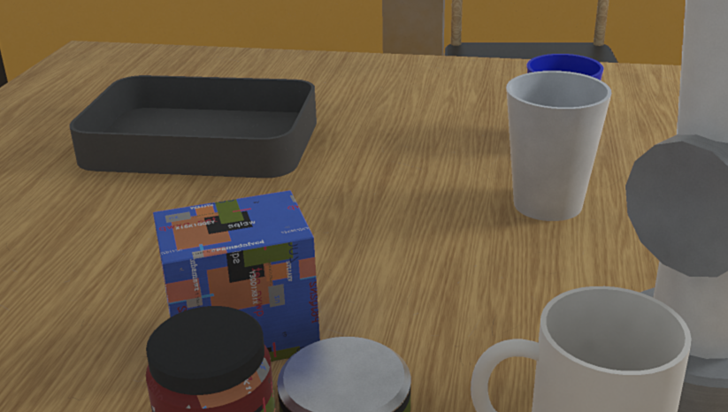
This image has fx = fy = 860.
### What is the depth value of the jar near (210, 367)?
Depth: 0.455m.

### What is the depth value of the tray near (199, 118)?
Depth: 0.996m.

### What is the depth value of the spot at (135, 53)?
Depth: 1.212m.

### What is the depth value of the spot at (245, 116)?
Depth: 0.997m.

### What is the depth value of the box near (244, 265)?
Depth: 0.569m.

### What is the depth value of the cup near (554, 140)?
Depth: 0.729m.

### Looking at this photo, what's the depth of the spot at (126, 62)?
The depth is 1.180m.

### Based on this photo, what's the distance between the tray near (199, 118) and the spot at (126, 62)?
0.247m or so.

